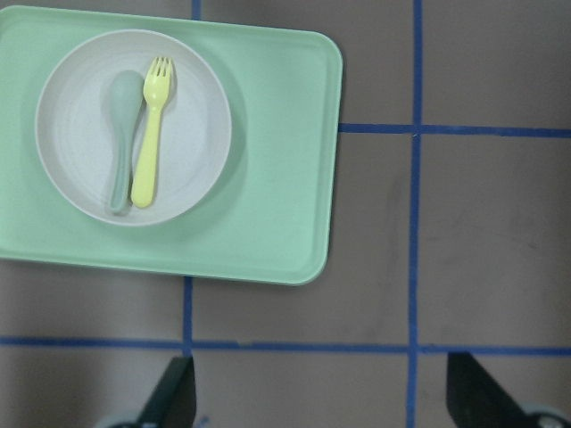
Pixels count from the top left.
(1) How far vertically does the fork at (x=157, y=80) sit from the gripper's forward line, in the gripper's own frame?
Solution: Up 6.7 in
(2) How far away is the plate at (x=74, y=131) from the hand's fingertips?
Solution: ~15.6 in
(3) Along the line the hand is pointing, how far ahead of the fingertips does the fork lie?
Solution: ~11.4 in
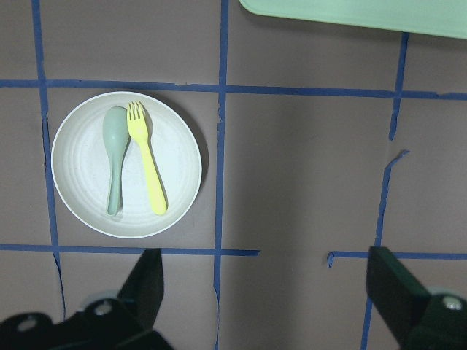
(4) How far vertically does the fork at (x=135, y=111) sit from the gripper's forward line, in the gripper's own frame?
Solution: Up 2.3 in
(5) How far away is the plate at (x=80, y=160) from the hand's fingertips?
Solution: ~15.7 in
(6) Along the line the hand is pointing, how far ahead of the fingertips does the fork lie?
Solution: ~12.0 in
